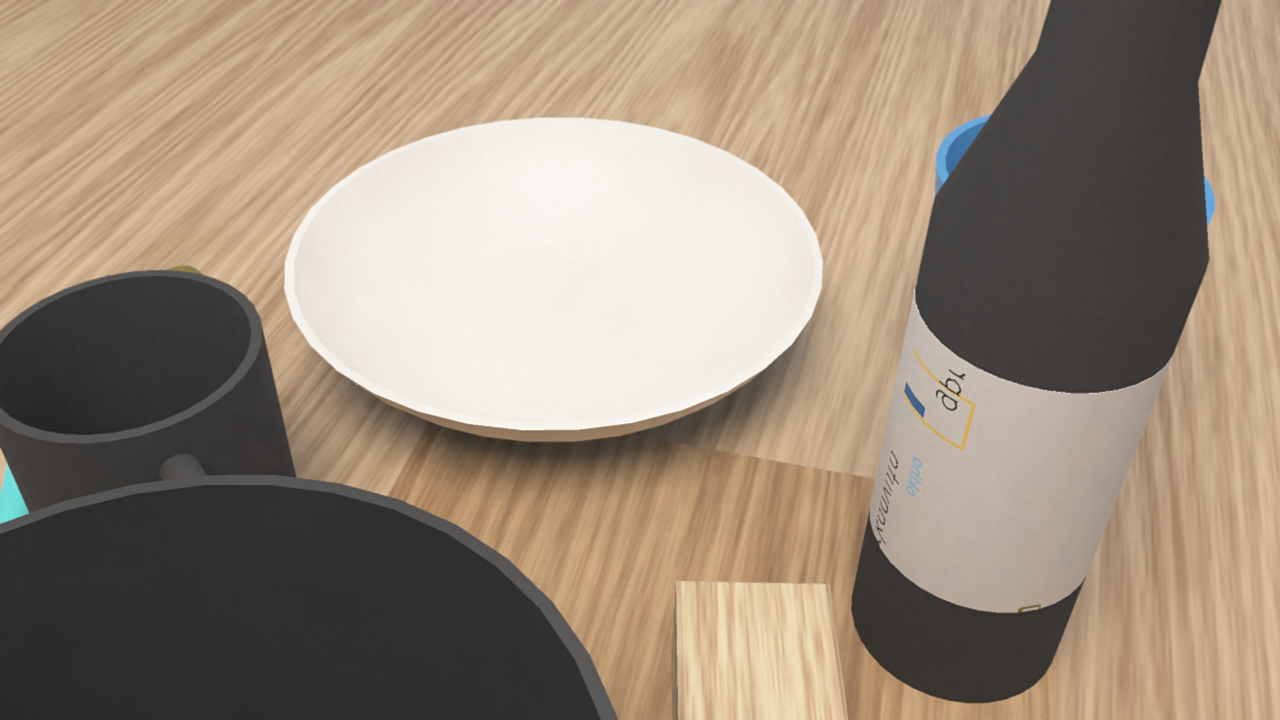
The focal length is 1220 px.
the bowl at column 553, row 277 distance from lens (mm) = 480
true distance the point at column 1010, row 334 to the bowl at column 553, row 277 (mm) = 249
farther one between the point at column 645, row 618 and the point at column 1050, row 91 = point at column 645, row 618
